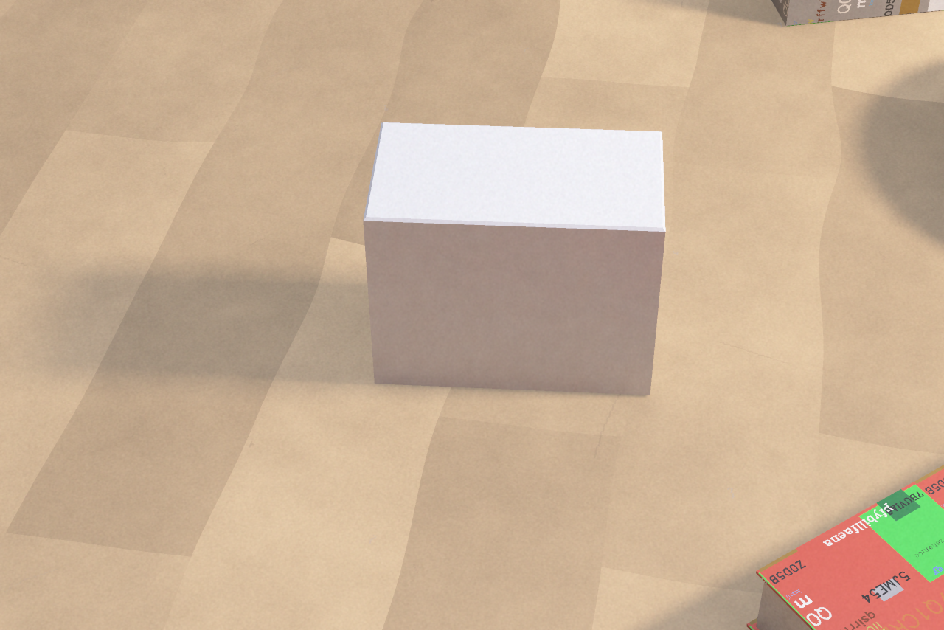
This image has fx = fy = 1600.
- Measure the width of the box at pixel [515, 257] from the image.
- 8.5 cm or so.
